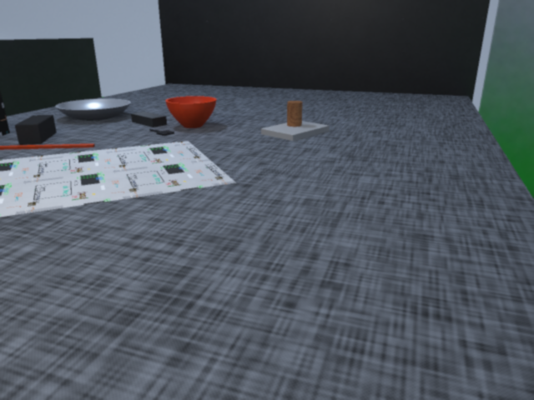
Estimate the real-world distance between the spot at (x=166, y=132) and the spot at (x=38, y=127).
About 18.4cm
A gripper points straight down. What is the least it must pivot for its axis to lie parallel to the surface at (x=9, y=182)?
About 90 degrees
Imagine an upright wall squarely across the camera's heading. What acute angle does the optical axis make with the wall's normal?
About 22 degrees
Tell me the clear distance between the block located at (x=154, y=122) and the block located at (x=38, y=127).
About 13.2cm
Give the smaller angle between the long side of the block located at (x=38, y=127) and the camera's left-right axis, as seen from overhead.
About 81 degrees
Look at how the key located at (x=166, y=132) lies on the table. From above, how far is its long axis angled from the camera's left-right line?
About 39 degrees
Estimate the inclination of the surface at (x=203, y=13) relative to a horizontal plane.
About 90 degrees
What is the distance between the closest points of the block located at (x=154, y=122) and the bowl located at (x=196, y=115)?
About 1.7cm
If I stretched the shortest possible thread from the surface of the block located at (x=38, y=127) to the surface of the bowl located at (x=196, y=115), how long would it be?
About 17.9cm
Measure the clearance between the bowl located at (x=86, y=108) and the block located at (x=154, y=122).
About 2.9cm
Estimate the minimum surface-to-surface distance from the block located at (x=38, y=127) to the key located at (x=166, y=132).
About 14.9cm
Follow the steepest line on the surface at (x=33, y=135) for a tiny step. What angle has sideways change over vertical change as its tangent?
About 0 degrees
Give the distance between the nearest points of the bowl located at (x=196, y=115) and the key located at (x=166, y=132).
About 2.8cm
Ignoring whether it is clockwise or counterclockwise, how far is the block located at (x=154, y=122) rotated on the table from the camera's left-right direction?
About 43 degrees
